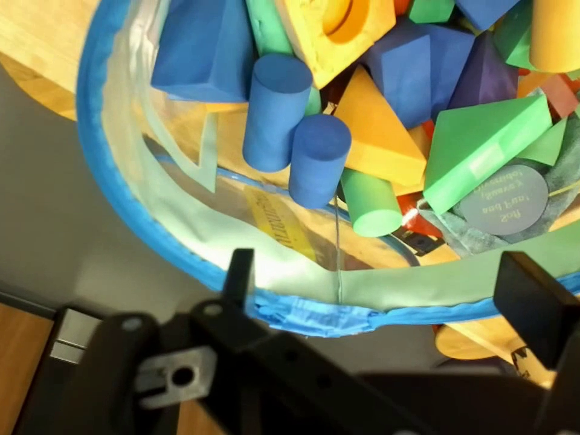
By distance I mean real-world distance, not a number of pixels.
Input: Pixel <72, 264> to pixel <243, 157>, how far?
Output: About 212.9 cm
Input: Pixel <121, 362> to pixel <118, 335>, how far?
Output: About 0.9 cm
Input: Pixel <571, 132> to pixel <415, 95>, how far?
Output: About 11.6 cm
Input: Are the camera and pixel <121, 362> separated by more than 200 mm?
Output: No
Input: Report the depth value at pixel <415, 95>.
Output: About 33.5 cm
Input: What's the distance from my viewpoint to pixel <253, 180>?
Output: About 33.7 cm
